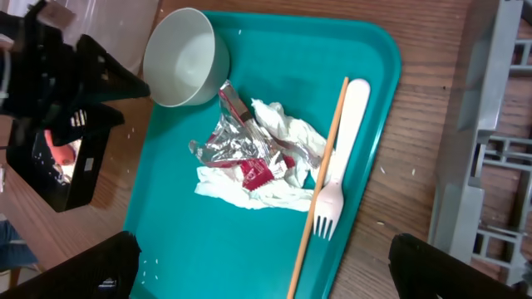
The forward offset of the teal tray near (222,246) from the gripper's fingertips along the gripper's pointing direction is 18 centimetres.
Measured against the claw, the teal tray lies left.
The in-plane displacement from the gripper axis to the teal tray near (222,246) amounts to 5 centimetres to the left and 17 centimetres down.
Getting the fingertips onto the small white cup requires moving 11 centimetres to the left, 4 centimetres up and 32 centimetres forward.
